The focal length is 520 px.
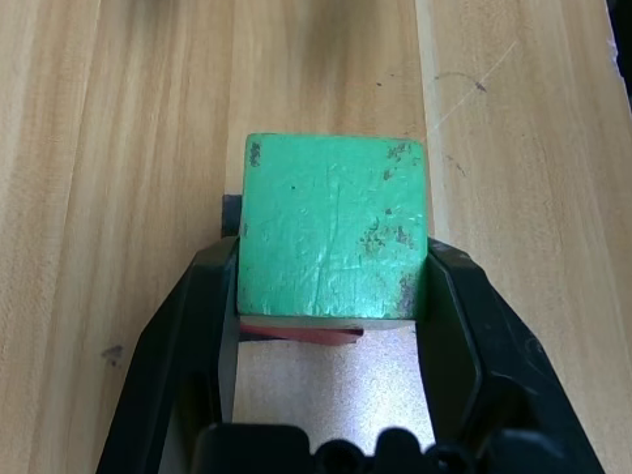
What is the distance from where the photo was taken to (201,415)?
82 millimetres

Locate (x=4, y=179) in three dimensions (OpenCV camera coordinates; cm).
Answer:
(-11.8, -2.2, 19.0)

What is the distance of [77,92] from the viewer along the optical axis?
20.5 centimetres

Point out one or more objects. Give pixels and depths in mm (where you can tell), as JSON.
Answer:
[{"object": "light green matte cube", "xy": [332, 225], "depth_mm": 111}, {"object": "plain red matte cube", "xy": [299, 331]}]

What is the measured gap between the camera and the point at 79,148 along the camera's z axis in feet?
0.648

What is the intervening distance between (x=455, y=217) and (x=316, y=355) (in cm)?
7.7

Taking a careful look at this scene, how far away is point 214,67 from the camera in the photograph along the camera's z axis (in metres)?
0.217

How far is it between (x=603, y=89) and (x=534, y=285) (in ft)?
0.335

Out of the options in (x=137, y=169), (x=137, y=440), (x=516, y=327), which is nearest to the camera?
(x=137, y=440)

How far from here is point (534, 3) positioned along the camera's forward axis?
0.248 m

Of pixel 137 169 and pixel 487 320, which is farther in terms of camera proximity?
pixel 137 169

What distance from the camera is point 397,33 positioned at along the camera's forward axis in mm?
233

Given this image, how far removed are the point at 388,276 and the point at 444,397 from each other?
0.026 metres

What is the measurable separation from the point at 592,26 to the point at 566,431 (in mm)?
234

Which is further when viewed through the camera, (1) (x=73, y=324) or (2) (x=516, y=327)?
(1) (x=73, y=324)

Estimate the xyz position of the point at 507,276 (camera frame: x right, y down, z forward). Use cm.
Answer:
(7.3, 1.5, 20.1)

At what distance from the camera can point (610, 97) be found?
0.235 metres

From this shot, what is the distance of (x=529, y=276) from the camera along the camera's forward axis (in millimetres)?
202
